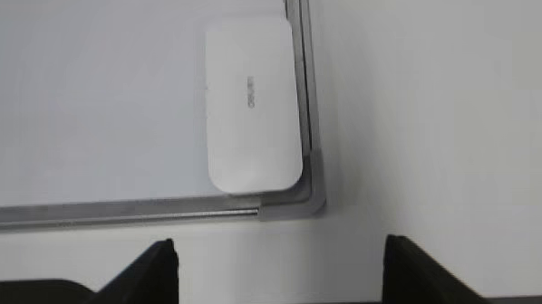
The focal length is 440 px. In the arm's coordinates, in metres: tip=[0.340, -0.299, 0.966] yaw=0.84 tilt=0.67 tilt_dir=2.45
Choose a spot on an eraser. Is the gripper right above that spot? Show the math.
Eraser: pixel (253, 117)
Where the gripper would land: (282, 277)
Gap right in the image ~ -0.019 m
Gap up in the image ~ 0.112 m
Image right, in the arm's axes = (cos(yaw), sin(yaw)) = (cos(0.84), sin(0.84)) = (0.667, 0.745)
Image up, in the arm's axes = (-sin(yaw), cos(yaw)) = (-0.745, 0.667)
Move = gap right * image right + gap up * image up = -0.019 * (0.667, 0.745) + 0.112 * (-0.745, 0.667) = (-0.096, 0.061) m
Goal = tip + move = (0.340, -0.299) + (-0.096, 0.061) = (0.244, -0.238) m
Length of the move = sqrt((-0.096)**2 + 0.061**2) = 0.114 m
Lined up (within 0.02 m)? 0.114 >= 0.02, so no
